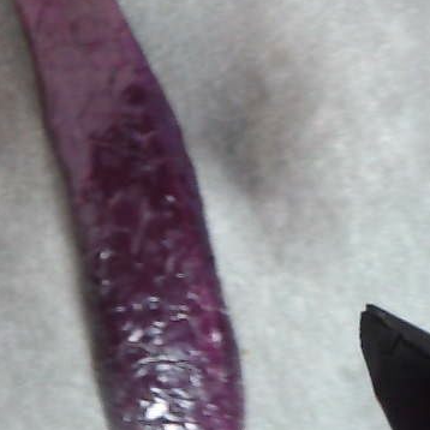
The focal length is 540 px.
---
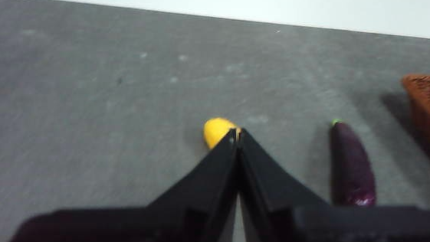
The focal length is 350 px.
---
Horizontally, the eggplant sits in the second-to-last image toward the left.
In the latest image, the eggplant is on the right.
